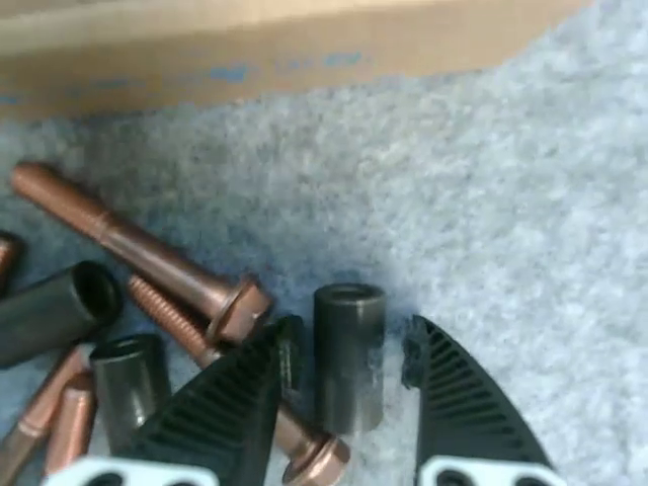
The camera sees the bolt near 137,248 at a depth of 117mm.
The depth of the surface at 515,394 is 123mm.
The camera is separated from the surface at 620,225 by 115mm.
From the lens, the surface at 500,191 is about 116mm away.
